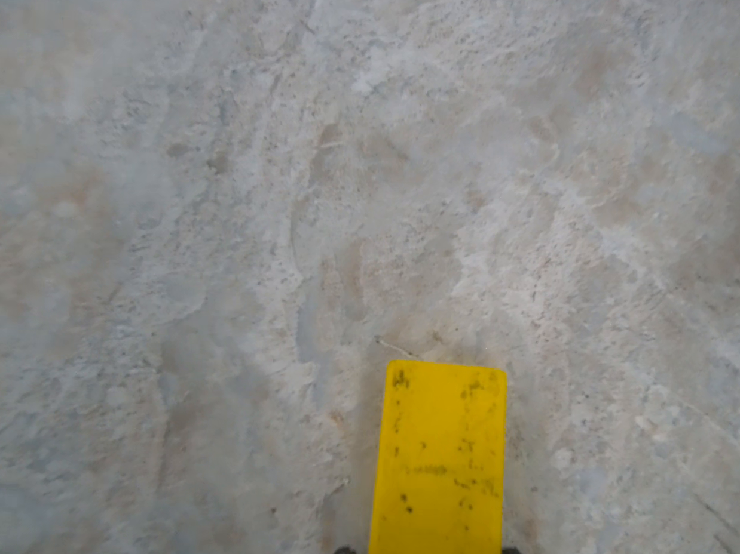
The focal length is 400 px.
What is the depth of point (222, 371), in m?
0.109
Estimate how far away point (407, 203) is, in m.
0.124
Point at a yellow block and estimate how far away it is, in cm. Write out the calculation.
Location: (435, 525)
Endpoints: (371, 523), (501, 531)
Size in pixels = sqrt((501 - 371)**2 + (531 - 523)**2) = 130 px
Actual size ~ 2.9 cm
Depth = focal length * actual size / size in pixels = 400 * 2.9 / 130 = 8.9 cm
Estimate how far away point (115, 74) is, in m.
0.127
